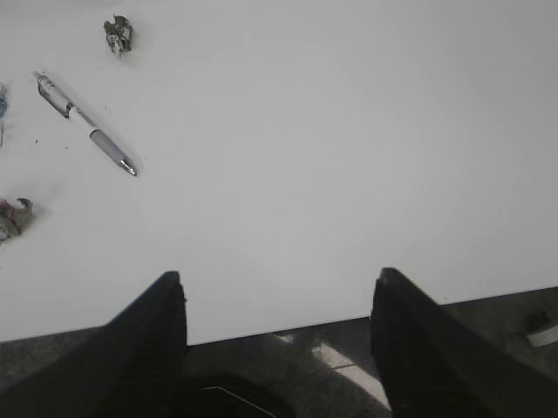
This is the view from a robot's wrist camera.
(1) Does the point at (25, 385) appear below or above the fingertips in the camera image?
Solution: Below.
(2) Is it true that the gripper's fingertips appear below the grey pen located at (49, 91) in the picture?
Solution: Yes.
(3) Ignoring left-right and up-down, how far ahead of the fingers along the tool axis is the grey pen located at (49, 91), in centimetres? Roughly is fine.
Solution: 30 centimeters.
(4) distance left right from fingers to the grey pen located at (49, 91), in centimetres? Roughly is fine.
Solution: Left 20 centimeters.
